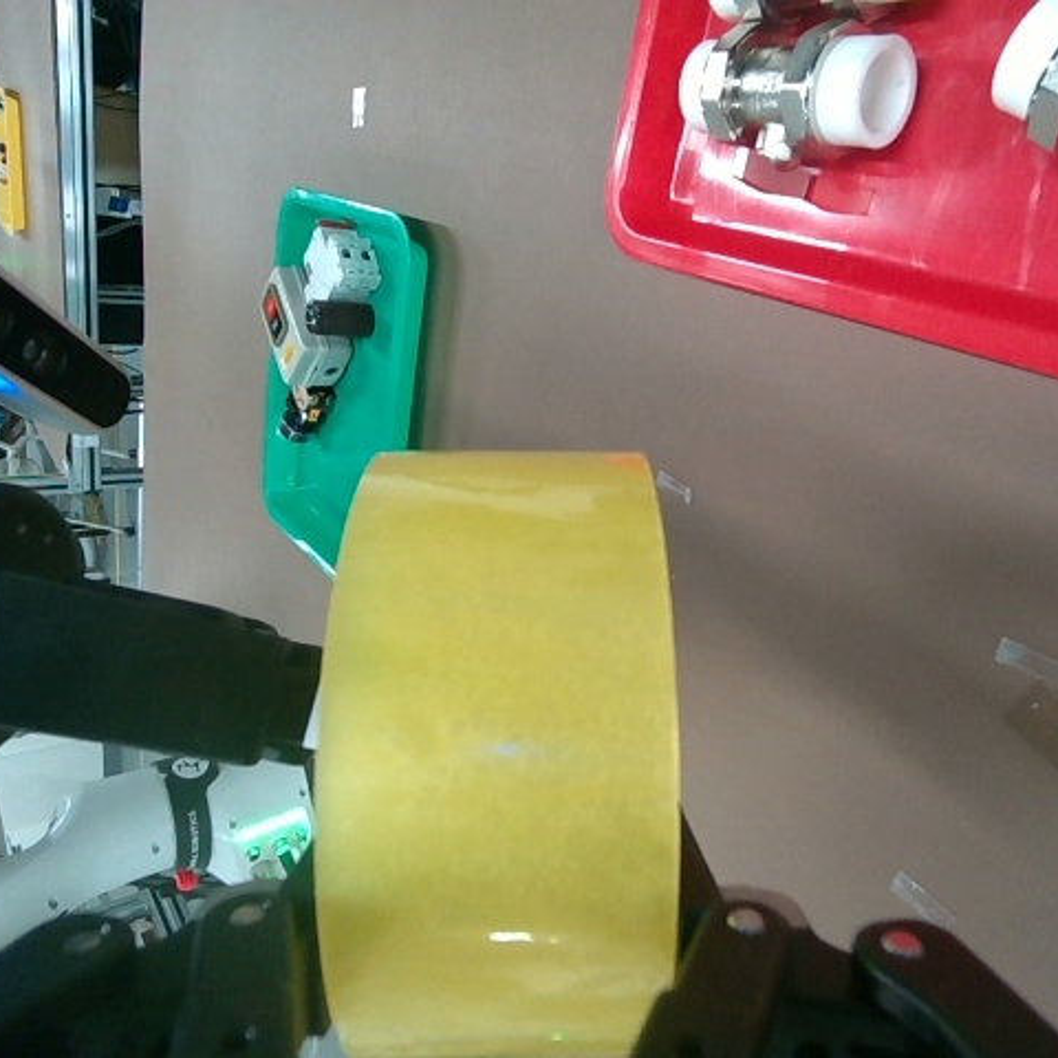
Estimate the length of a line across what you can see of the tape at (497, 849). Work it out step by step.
True size ~ 5.0 cm
Opposite edges: (320, 756), (677, 756)
Apparent size = 677 - 320 = 357 px
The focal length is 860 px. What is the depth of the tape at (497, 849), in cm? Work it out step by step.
Depth = focal length * true size / apparent size = 860 * 5.0 / 357 = 12.0 cm
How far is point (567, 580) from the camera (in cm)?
13.0
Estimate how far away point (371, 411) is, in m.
0.75
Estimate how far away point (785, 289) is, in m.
0.40
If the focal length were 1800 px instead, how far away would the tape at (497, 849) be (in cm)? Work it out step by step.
Depth = focal length * true size / apparent size = 1800 * 5.0 / 357 = 25.2 cm
